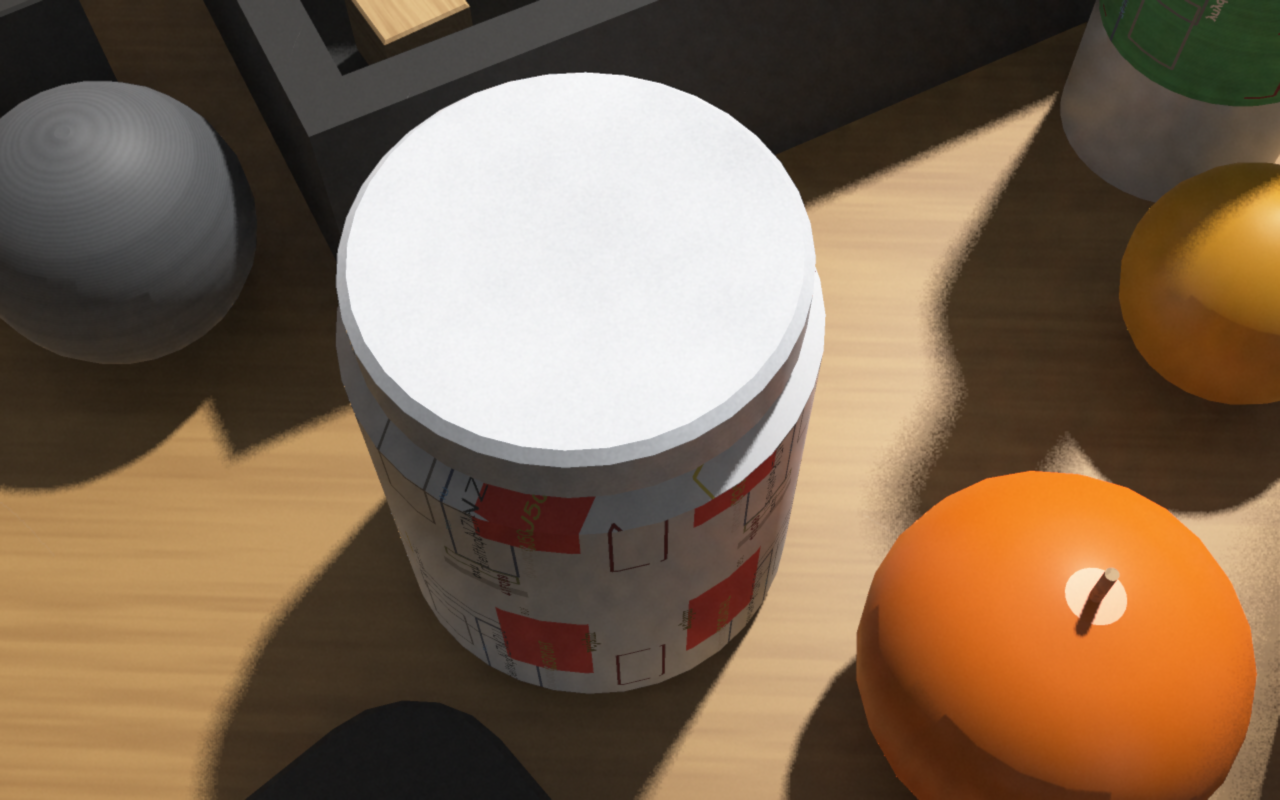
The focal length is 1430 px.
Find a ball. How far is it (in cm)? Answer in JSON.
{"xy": [119, 223], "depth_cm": 31.0}
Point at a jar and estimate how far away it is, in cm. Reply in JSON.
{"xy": [584, 371], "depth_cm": 23.0}
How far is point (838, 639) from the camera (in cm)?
32.3
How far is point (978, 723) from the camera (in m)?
0.25
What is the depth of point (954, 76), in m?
0.40
